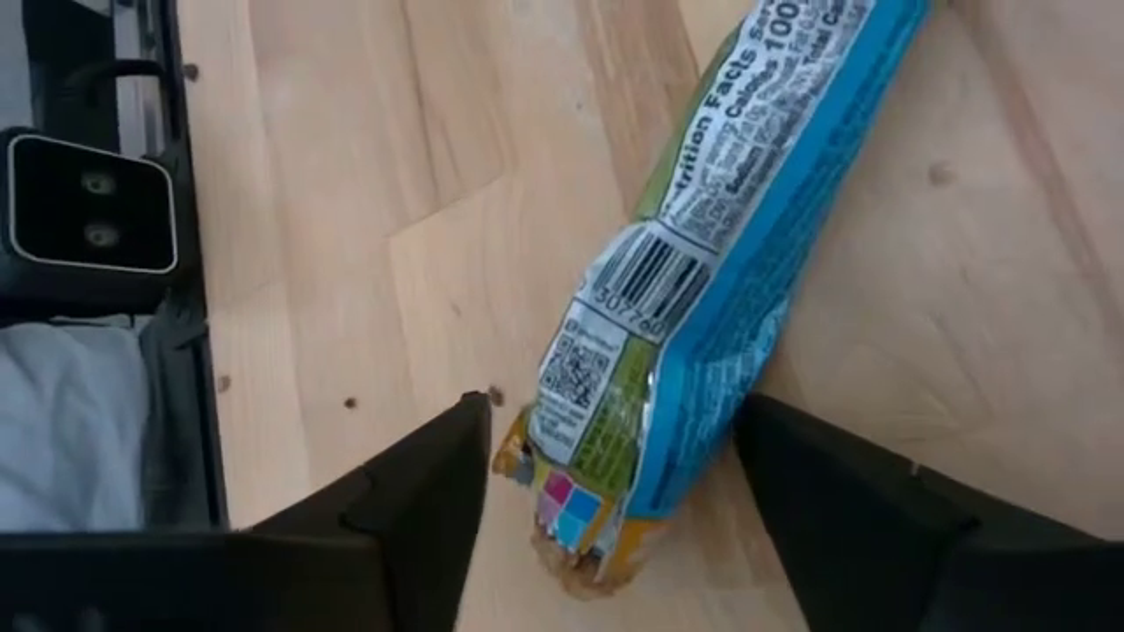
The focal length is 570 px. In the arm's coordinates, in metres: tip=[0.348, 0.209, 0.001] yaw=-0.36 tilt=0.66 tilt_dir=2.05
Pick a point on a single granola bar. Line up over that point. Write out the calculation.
Single granola bar: at (703, 299)
Where the gripper would land: (620, 415)
Offset right in the picture ≈ 0.021 m
Offset up in the picture ≈ 0.021 m
Picture right, in the arm's axes = (cos(yaw), sin(yaw)) = (cos(-0.36), sin(-0.36)) = (0.936, -0.352)
Picture up, in the arm's axes = (-sin(yaw), cos(yaw)) = (0.352, 0.936)
Move = offset right × picture right + offset up × picture up = 0.021 × (0.936, -0.352) + 0.021 × (0.352, 0.936) = (0.027, 0.012) m
New position = tip + move = (0.348, 0.209) + (0.027, 0.012) = (0.375, 0.221) m
Distance to move = √(0.027² + 0.012²) = 0.030 m
Lined up already (within 0.02 m)? 0.030 ≥ 0.02, so no
